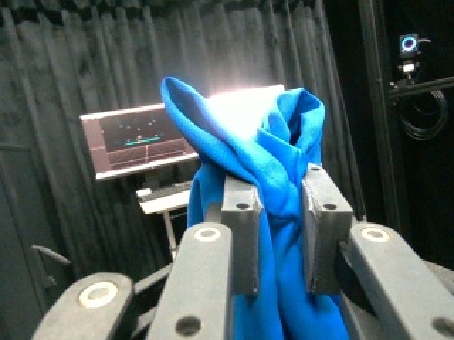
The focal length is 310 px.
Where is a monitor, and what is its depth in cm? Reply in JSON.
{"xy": [135, 138], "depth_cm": 165.3}
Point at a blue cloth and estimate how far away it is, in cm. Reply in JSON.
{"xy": [285, 313], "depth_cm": 8.9}
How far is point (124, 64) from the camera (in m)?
1.803
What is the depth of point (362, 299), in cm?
6.7
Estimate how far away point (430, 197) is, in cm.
141.4
